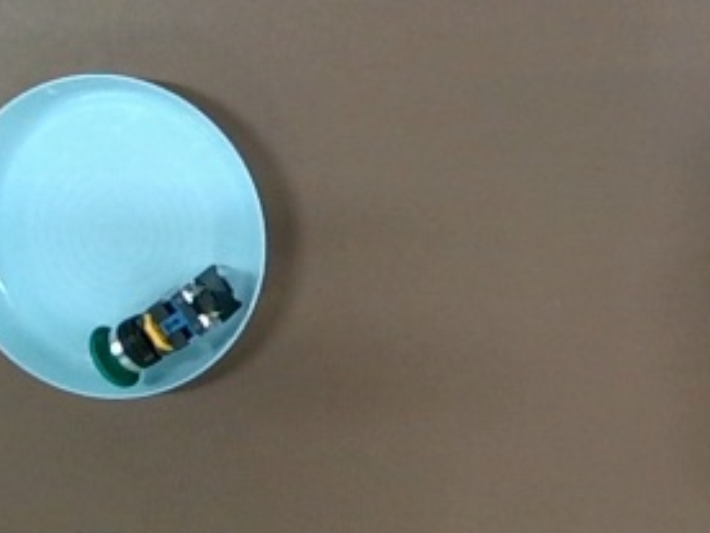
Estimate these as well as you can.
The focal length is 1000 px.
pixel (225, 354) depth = 0.598 m
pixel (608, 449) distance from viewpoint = 0.563 m
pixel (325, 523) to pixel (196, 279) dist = 0.165 m
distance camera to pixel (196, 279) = 0.569 m
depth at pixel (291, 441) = 0.603 m
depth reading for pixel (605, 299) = 0.545 m
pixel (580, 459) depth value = 0.568 m
